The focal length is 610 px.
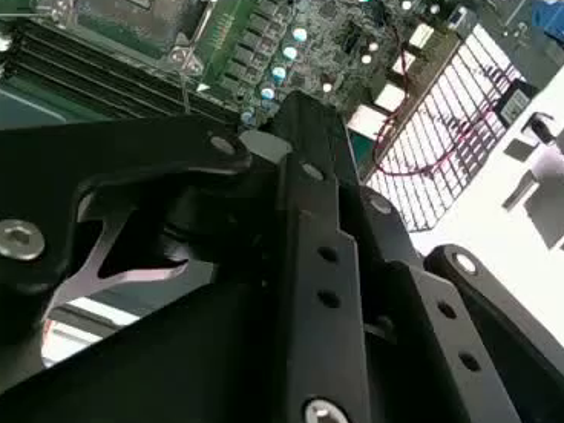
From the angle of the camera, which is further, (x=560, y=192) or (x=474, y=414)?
(x=560, y=192)

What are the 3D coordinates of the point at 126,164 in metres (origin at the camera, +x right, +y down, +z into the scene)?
(-0.025, -0.008, 0.097)

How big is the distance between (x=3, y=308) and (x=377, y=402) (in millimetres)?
50

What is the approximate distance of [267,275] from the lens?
9.6 cm

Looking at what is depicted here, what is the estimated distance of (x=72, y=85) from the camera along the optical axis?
0.363 metres

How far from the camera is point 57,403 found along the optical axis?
62 mm

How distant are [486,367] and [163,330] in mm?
46

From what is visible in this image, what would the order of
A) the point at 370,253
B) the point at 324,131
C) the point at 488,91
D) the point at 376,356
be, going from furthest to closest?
the point at 488,91
the point at 324,131
the point at 370,253
the point at 376,356

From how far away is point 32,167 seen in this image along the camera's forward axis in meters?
0.087

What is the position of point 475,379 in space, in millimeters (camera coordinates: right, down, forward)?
(26, 23, 85)

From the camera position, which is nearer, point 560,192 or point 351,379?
point 351,379

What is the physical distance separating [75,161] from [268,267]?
34 millimetres

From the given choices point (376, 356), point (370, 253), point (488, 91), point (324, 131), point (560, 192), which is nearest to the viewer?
point (376, 356)

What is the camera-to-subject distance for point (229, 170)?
0.111 m

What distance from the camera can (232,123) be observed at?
379 millimetres

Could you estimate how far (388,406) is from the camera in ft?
0.278

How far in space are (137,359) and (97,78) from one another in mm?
319

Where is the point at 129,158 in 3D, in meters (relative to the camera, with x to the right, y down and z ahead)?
(-0.025, -0.009, 0.099)

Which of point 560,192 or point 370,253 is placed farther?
point 560,192

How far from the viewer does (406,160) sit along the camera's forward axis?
312 mm

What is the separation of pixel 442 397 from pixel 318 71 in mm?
298

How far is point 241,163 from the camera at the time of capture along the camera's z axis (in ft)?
0.377

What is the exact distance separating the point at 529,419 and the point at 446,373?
3.2 cm
